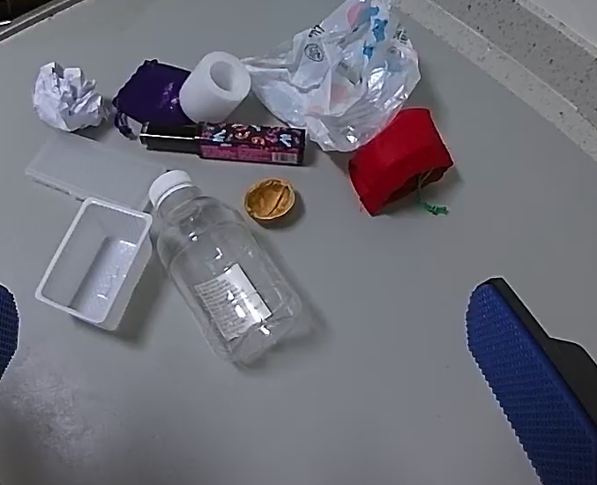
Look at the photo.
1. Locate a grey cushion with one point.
I don't see the grey cushion anywhere in the frame.
2. Give a pixel on a white tray, and its distance along the optical axis in inches.
(98, 265), 14.3 inches
3. Can you tell if the spot at pixel (572, 302) is more than 18 inches away from the camera?
no
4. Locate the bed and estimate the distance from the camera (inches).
This photo doesn't show any bed.
5. Find the depth of the spot at pixel (240, 228). Answer in a sentence.
The depth at the spot at pixel (240, 228) is 15.1 inches.
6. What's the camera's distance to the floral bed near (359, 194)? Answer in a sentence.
I can't spot any floral bed.
7. Give the 3D distance separating the spot at pixel (441, 346) and the red pouch near (398, 161). Answer in a sentence.
The 3D distance between the spot at pixel (441, 346) and the red pouch near (398, 161) comes to 5.0 inches.
